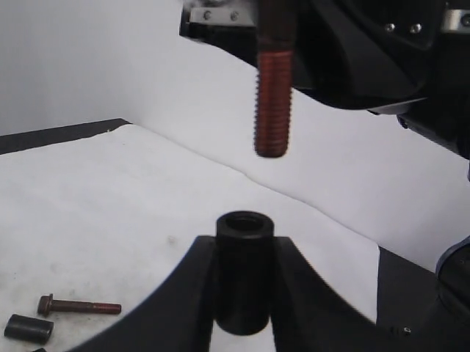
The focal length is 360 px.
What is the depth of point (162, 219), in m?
0.551
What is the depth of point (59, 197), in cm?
51.9
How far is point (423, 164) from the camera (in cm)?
62.1
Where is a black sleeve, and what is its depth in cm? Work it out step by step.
Pixel: (244, 268)
Opposite edges: (245, 210), (245, 335)
Apparent span = 335 - 210 = 125 px
Actual span ≈ 3.7 cm
Distance = focal length · actual span / apparent span = 360 · 3.7 / 125 = 10.7 cm
